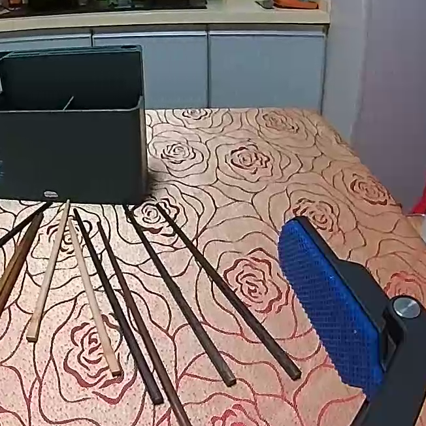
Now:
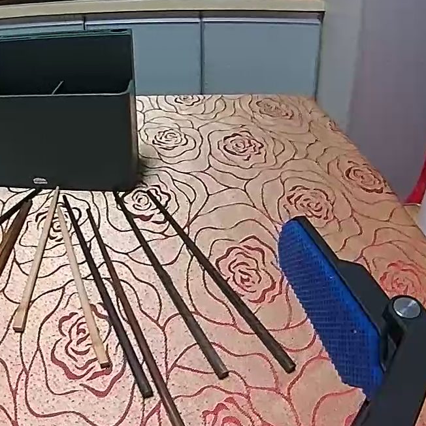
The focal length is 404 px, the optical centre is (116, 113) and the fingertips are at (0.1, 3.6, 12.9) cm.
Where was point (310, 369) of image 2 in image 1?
[314, 376]
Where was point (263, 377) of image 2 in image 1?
[270, 385]
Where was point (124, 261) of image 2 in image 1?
[134, 273]
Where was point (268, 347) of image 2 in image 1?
[274, 355]
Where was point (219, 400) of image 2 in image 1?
[227, 407]
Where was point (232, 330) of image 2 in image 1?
[240, 340]
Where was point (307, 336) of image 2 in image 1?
[312, 345]
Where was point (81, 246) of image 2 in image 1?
[92, 258]
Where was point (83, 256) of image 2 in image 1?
[94, 268]
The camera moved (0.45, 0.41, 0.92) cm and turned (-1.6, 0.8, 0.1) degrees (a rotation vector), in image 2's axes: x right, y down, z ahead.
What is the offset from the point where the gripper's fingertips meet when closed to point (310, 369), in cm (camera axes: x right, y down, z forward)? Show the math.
Same point in image 1: (314, 376)
Lens distortion: too large to triangulate
Depth by eye ≈ 20.6 cm
Right of the camera ≈ 13.0 cm
Down from the camera ≈ 17.1 cm
Offset = (right, down, depth) - fingertips = (13.0, 17.1, 20.6) - (0.1, 3.6, 12.9) = (12.9, 13.5, 7.7) cm
If I closed now, would that point be between the fingertips? no
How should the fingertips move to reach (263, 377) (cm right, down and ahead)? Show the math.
Same point in image 1: (270, 385)
Lens distortion: too large to triangulate
Depth by eye ≈ 20.9 cm
Right of the camera ≈ 9.6 cm
Down from the camera ≈ 17.3 cm
Offset = (right, down, depth) - fingertips = (9.6, 17.3, 20.9) - (0.1, 3.6, 12.9) = (9.5, 13.7, 8.0) cm
If I closed now, would that point be between the fingertips? no
